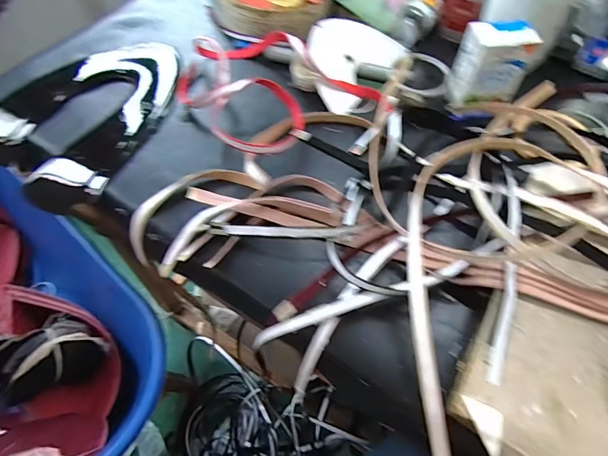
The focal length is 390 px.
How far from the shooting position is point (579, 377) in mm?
321

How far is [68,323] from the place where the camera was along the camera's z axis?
51.3cm

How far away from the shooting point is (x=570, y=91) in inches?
21.31

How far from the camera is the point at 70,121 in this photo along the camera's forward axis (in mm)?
503

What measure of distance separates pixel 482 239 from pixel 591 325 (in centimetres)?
11.2

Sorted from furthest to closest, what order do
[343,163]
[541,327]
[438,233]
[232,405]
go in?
[232,405] > [343,163] > [438,233] > [541,327]

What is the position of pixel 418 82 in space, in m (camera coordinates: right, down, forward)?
(0.153, -0.194, 0.507)

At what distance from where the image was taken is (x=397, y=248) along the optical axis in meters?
0.382

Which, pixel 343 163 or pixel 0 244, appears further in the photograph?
pixel 0 244

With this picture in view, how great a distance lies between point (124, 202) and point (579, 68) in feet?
2.071

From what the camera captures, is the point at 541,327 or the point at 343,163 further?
the point at 343,163

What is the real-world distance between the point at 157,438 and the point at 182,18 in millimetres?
904

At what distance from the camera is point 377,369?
356 mm

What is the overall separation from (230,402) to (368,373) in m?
0.706

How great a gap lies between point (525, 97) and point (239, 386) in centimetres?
84.8

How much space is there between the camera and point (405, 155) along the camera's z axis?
0.460m

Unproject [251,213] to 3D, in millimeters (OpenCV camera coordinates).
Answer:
(-55, -16, 405)

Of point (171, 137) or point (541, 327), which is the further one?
point (171, 137)

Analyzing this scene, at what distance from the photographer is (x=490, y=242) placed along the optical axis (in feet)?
1.239

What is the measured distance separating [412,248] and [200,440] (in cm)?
80.6

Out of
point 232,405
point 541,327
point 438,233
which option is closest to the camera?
point 541,327

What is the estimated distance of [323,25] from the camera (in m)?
0.504

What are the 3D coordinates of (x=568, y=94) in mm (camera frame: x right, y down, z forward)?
(375, -190, 540)
